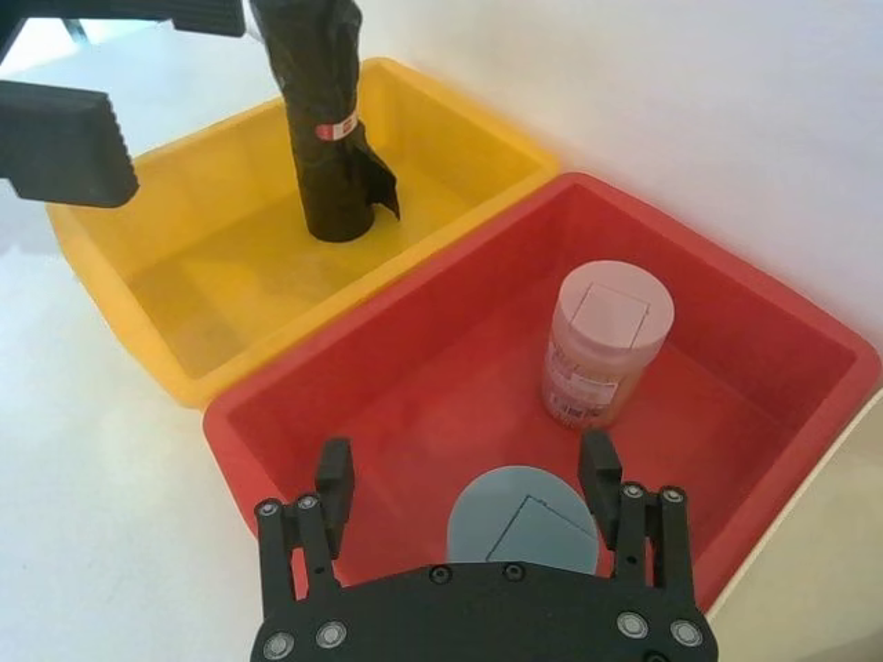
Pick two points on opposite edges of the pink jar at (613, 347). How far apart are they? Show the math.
Actual span: about 4.6 cm
Endpoints: (549, 331), (654, 357)
Span in pixels = sqrt((654 - 549)^2 + (357 - 331)^2) = 108 px
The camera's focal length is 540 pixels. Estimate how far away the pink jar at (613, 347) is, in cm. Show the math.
Depth = focal length * actual span / span in pixels = 540 * 4.6 / 108 = 23.0 cm
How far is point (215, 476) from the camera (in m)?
0.27
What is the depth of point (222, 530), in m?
0.26
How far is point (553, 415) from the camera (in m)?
0.28
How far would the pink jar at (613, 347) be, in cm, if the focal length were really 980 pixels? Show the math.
Depth = focal length * actual span / span in pixels = 980 * 4.6 / 108 = 41.7 cm
